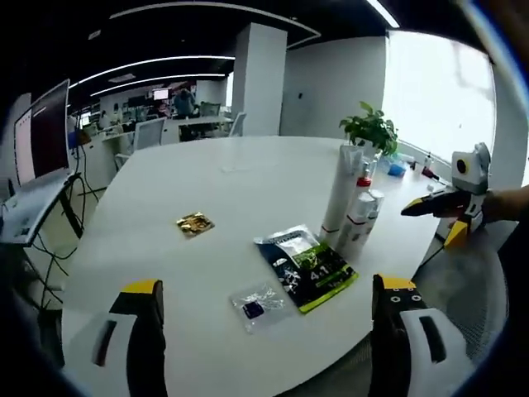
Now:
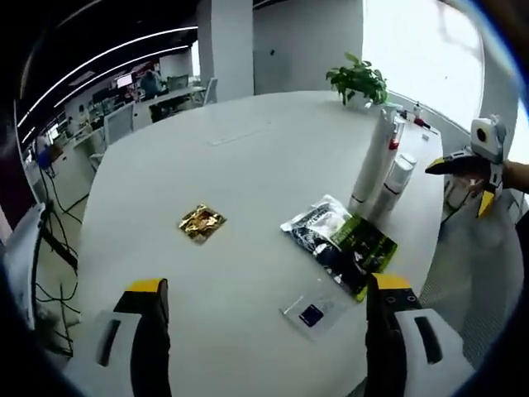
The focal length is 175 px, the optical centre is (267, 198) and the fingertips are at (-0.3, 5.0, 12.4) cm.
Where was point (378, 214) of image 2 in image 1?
[343, 244]
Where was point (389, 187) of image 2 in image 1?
[351, 218]
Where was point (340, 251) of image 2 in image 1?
[298, 268]
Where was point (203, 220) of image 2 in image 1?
[197, 223]
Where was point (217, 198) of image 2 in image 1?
[213, 210]
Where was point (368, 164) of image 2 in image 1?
[333, 197]
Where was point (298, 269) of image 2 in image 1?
[257, 273]
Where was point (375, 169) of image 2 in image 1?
[342, 203]
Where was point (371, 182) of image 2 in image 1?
[339, 215]
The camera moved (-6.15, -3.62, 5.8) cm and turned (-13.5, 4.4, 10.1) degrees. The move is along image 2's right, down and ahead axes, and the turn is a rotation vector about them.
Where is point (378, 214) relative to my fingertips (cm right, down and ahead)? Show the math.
In image 1: (343, 244)
Lens distortion: too large to triangulate
Estimated depth ≈ 23.4 cm
Right of the camera ≈ 17.3 cm
Down from the camera ≈ 2.5 cm
From the fingertips = (right, down, depth) - fingertips = (17.3, 2.5, 23.4) - (-0.3, 5.0, 12.4) = (17.6, -2.5, 11.0) cm
Is that point where the fingertips would close? no
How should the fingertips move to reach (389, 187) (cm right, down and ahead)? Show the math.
In image 1: (351, 218)
Lens distortion: too large to triangulate
Estimated depth ≈ 20.0 cm
Right of the camera ≈ 16.9 cm
Down from the camera ≈ -1.6 cm
From the fingertips = (right, down, depth) - fingertips = (16.9, -1.6, 20.0) - (-0.3, 5.0, 12.4) = (17.2, -6.6, 7.6) cm
Is that point where the fingertips would close? no
